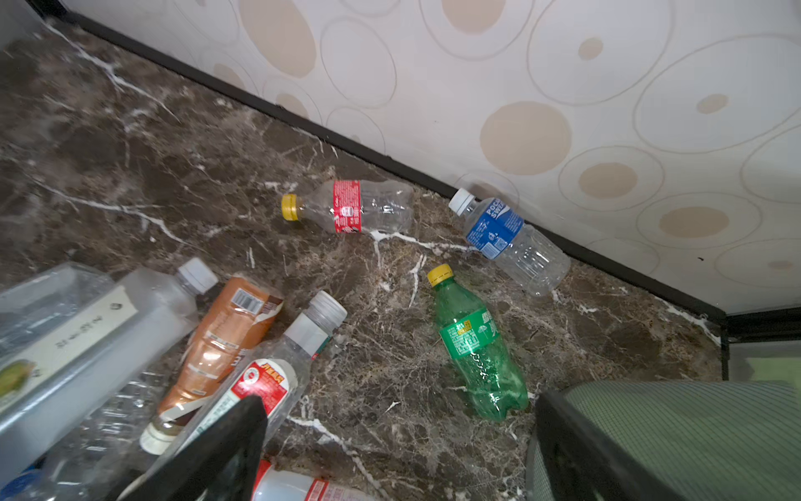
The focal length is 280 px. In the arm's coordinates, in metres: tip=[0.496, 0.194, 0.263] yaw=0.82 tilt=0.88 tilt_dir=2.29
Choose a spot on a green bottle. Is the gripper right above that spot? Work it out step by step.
Green bottle: at (477, 347)
Going straight down, the gripper lands at: (372, 385)
Gap right in the image ≈ 0.104 m
Gap up in the image ≈ 0.034 m
Image right, in the arm's axes = (cos(yaw), sin(yaw)) = (cos(0.82), sin(0.82)) = (0.682, 0.731)
Image up, in the arm's axes = (-sin(yaw), cos(yaw)) = (-0.731, 0.682)
Move = gap right · image right + gap up · image up = 0.104 · (0.682, 0.731) + 0.034 · (-0.731, 0.682) = (0.046, 0.099) m
Target = tip + move = (0.496, 0.194) + (0.046, 0.099) = (0.542, 0.293) m
Length of the move = √(0.046² + 0.099²) = 0.109 m
Lined up (within 0.02 m)? 0.109 ≥ 0.02, so no
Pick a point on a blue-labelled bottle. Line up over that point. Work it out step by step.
Blue-labelled bottle: at (503, 234)
Going straight down, the gripper lands at: (372, 385)
Gap right in the image ≈ 0.150 m
Gap up in the image ≈ 0.155 m
Image right, in the arm's axes = (cos(yaw), sin(yaw)) = (cos(0.82), sin(0.82)) = (0.682, 0.731)
Image up, in the arm's axes = (-sin(yaw), cos(yaw)) = (-0.731, 0.682)
Move = gap right · image right + gap up · image up = 0.150 · (0.682, 0.731) + 0.155 · (-0.731, 0.682) = (-0.011, 0.215) m
Target = tip + move = (0.496, 0.194) + (-0.011, 0.215) = (0.485, 0.409) m
Length of the move = √((-0.011)² + 0.215²) = 0.215 m
Lined up to begin with (within 0.02 m)? 0.215 ≥ 0.02, so no
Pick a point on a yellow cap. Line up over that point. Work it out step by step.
Yellow cap: at (290, 207)
Going straight down, the gripper lands at: (372, 385)
Gap right in the image ≈ -0.105 m
Gap up in the image ≈ 0.181 m
Image right, in the arm's axes = (cos(yaw), sin(yaw)) = (cos(0.82), sin(0.82)) = (0.682, 0.731)
Image up, in the arm's axes = (-sin(yaw), cos(yaw)) = (-0.731, 0.682)
Move = gap right · image right + gap up · image up = -0.105 · (0.682, 0.731) + 0.181 · (-0.731, 0.682) = (-0.204, 0.047) m
Target = tip + move = (0.496, 0.194) + (-0.204, 0.047) = (0.292, 0.241) m
Length of the move = √((-0.204)² + 0.047²) = 0.209 m
Lined up to begin with (within 0.02 m)? 0.209 ≥ 0.02, so no
